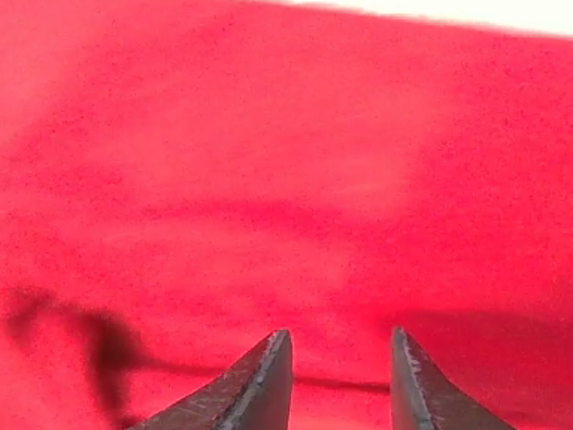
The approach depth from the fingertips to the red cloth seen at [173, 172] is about 0.063 m.
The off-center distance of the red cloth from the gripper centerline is 0.055 m to the left.
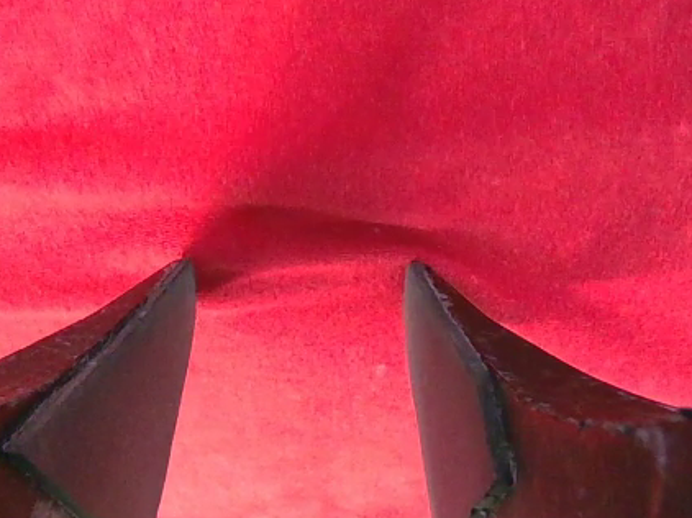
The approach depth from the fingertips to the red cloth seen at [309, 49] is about 0.012 m.
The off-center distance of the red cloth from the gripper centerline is 0.003 m to the right.
